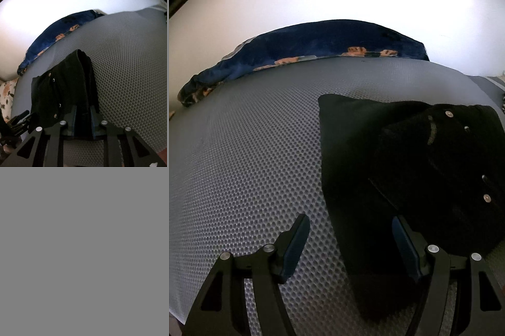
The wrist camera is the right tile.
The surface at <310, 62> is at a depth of 34.4 centimeters.
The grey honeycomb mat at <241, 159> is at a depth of 19.2 centimeters.
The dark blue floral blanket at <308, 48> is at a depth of 31.8 centimeters.
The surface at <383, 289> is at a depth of 10.0 centimeters.
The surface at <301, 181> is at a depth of 17.0 centimeters.
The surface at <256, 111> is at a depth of 24.6 centimeters.
